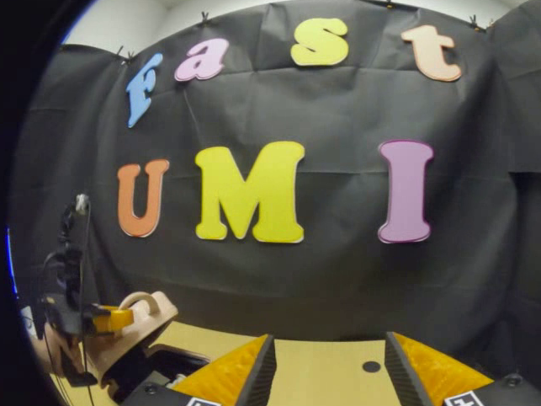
How far does the camera sit from the point at (x=201, y=127)? Roughly is fine. Don't use digits.
eight hundred ninety-seven millimetres
For this image, is the camera closer to the point at (x=437, y=108) or not, when compared with the point at (x=177, y=166)?
yes
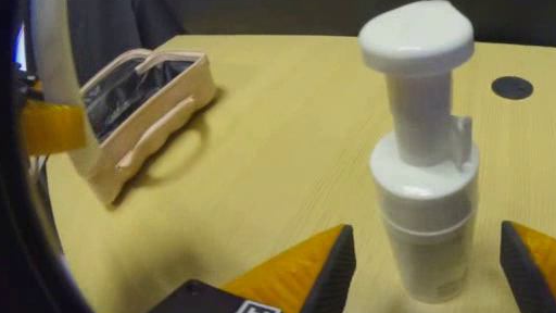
How far does the camera sit from the point at (x=374, y=215)? Roughly is fine. Don't use digits.
three hundred twenty-four millimetres
For this image, is the camera closer to the point at (x=391, y=285) or not, when compared with the point at (x=282, y=192)?
yes
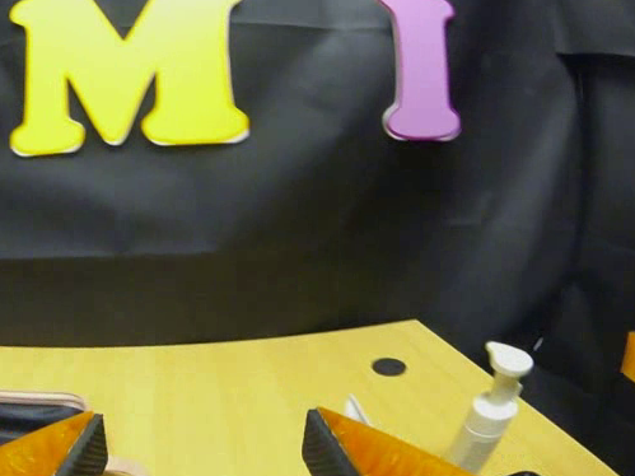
How far does the camera sit from the point at (x=84, y=251)? Roughly is fine. Don't use digits.
four hundred seventy-seven millimetres
For this image, is the camera closer to the point at (x=495, y=248) or not, when compared with the point at (x=336, y=423)?
no
